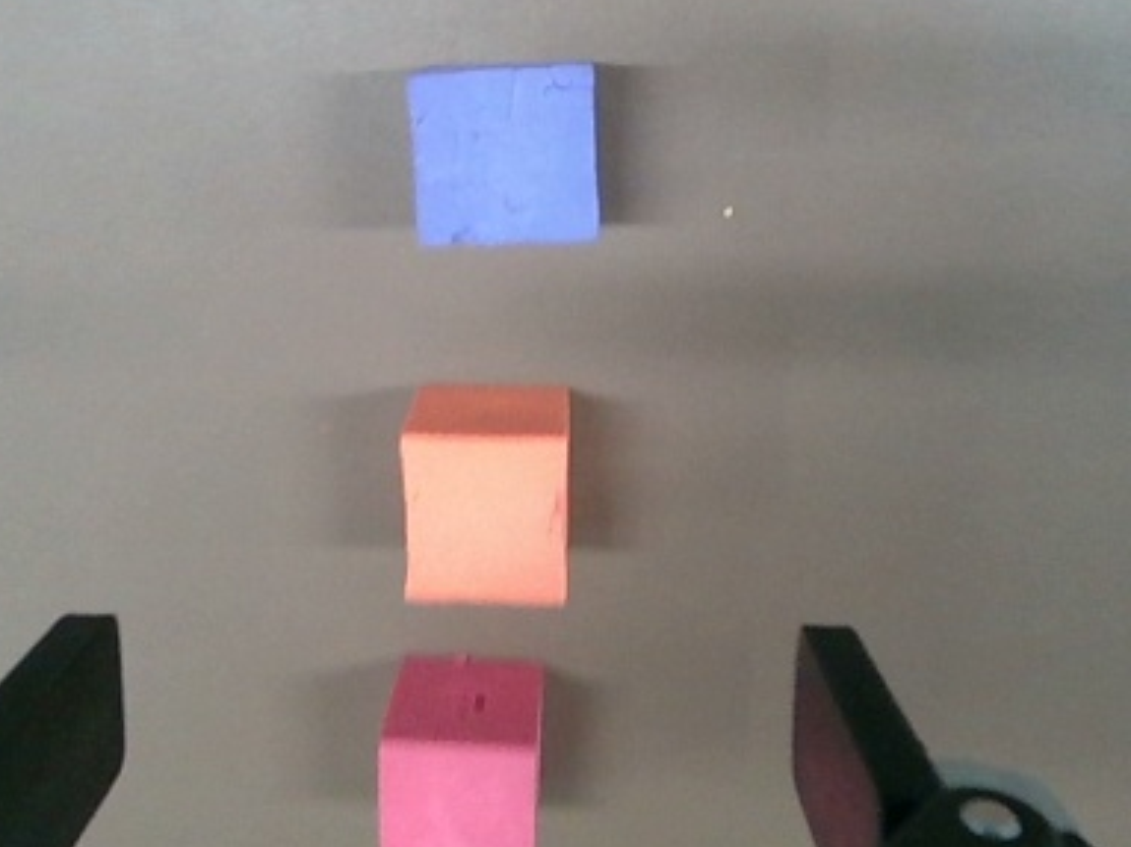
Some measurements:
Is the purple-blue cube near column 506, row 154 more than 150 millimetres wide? no
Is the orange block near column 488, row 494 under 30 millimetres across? no
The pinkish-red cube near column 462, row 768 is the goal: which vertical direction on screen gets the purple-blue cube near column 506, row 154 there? down
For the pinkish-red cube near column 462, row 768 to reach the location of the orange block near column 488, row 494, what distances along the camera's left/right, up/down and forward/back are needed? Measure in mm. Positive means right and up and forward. +11, +109, -23
